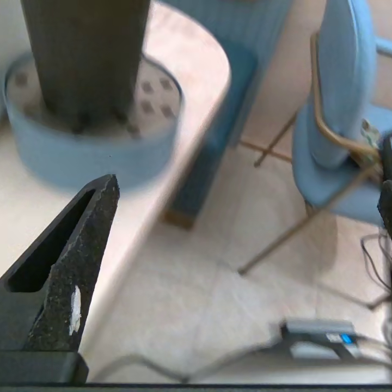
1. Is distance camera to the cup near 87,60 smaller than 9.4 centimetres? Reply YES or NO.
NO.
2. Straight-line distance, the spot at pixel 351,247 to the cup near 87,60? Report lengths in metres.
1.393 metres.
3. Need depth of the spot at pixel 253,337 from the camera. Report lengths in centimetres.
107.5 centimetres.
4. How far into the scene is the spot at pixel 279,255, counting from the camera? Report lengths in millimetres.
1292 millimetres.
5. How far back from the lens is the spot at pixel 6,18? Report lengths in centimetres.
24.9 centimetres.
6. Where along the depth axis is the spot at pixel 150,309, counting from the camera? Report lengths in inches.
42.4 inches.
